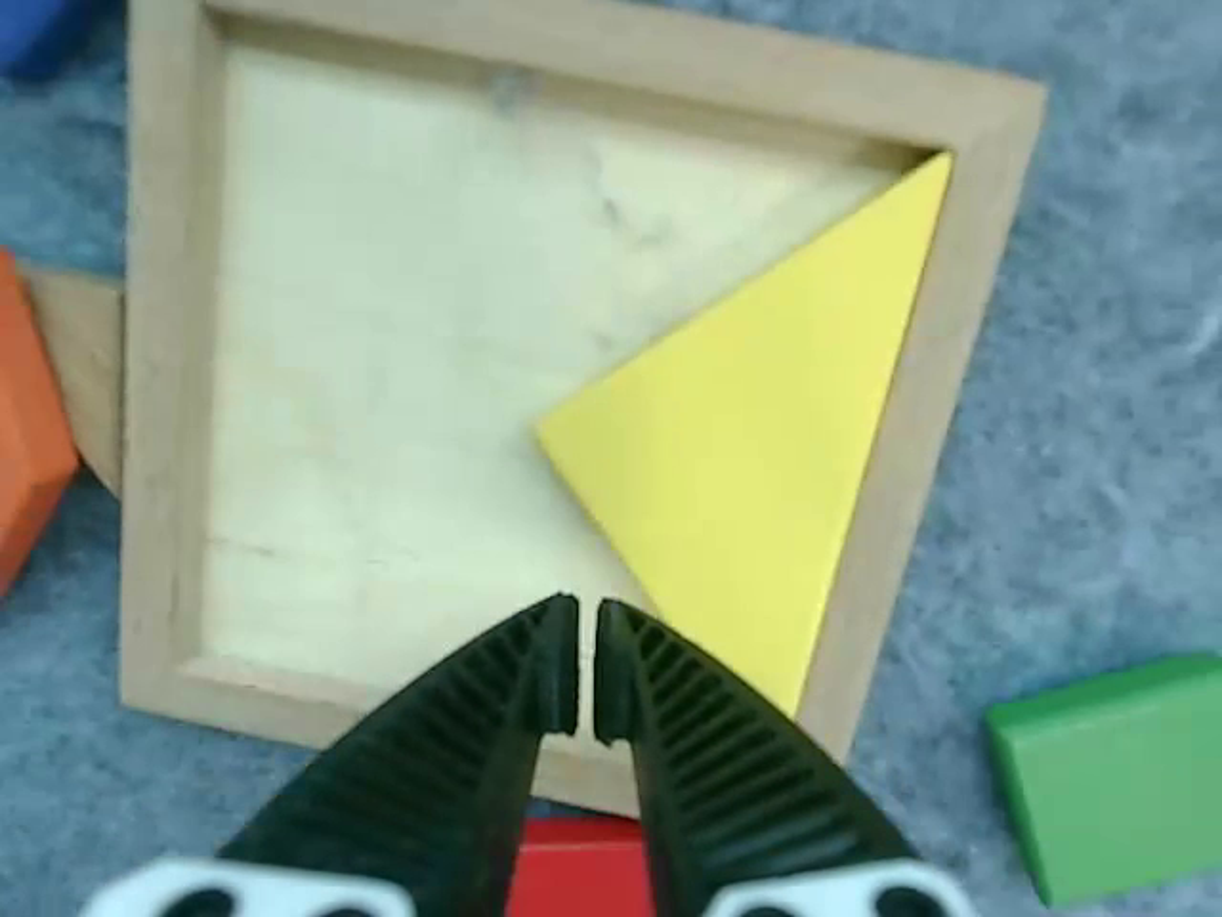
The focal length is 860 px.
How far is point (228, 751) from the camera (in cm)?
15.4
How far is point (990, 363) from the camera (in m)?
0.126
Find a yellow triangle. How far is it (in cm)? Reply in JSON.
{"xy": [764, 447], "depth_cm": 12.3}
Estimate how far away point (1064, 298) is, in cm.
12.2
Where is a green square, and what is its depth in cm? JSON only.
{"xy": [1108, 772], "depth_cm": 12.8}
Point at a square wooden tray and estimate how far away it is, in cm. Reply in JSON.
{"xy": [168, 381], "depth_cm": 12.9}
